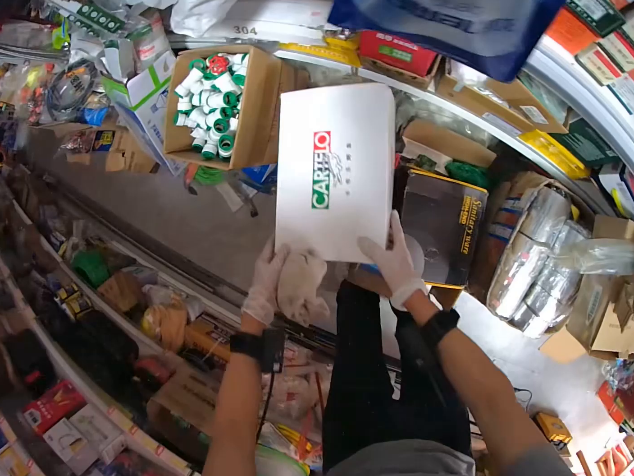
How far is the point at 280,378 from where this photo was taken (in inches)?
38.96

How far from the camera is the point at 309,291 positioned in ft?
1.458

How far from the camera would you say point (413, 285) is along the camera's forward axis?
0.426 metres

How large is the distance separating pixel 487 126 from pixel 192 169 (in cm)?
108.4

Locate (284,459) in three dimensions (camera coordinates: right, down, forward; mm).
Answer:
(-93, 670, 638)

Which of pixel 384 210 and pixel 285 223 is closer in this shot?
pixel 384 210

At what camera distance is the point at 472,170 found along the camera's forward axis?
26.91 inches

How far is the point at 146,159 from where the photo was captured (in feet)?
3.401

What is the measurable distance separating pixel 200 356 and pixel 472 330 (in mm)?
1263

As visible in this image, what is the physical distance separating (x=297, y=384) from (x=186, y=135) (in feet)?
3.209

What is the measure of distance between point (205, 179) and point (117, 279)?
62.7 cm

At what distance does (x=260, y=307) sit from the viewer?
0.435m

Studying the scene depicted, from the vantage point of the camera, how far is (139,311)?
3.159ft

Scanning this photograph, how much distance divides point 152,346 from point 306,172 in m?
0.883

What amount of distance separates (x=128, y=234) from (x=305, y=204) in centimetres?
127.6

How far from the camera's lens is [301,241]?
504 millimetres

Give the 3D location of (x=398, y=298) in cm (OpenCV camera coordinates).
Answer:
(12.9, 9.4, 41.9)

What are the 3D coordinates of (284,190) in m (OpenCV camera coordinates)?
(-0.059, -0.088, 0.505)

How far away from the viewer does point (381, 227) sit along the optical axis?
0.447 meters
